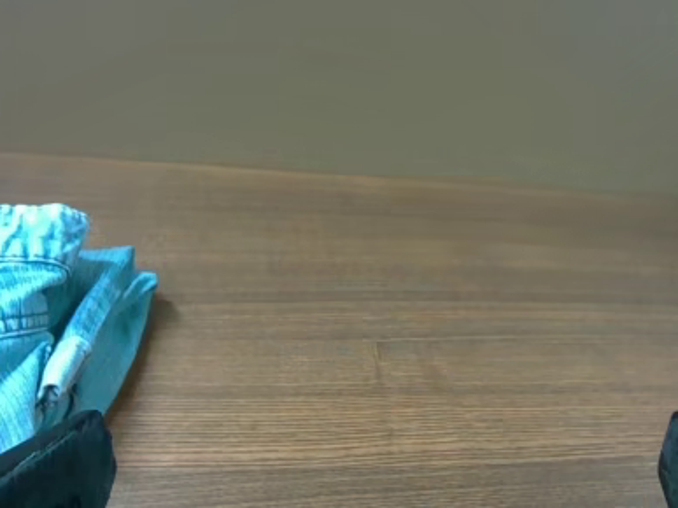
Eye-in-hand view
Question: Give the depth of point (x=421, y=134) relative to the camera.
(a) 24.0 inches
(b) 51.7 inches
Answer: a

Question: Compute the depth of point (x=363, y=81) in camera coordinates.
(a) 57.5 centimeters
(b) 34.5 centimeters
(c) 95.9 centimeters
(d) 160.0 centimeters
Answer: a

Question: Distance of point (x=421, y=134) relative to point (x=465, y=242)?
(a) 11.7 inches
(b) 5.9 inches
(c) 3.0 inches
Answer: b

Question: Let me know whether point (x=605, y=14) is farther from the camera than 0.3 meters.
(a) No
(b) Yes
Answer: b

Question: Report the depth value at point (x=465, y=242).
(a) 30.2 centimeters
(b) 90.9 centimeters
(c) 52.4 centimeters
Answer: c

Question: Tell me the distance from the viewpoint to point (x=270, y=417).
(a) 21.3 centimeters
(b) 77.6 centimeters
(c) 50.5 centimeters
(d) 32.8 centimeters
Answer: d

